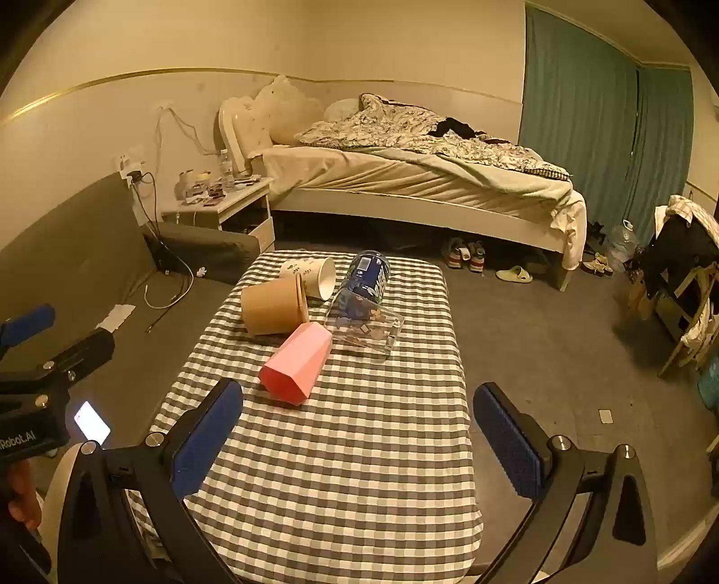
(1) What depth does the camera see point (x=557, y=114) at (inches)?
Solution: 71 inches
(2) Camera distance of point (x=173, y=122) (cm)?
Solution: 90 centimetres
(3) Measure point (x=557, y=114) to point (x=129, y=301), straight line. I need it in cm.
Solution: 366 centimetres
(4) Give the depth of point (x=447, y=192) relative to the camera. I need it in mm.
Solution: 1278 millimetres
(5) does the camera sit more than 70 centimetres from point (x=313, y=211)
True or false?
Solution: True
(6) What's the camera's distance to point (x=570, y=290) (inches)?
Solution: 56 inches
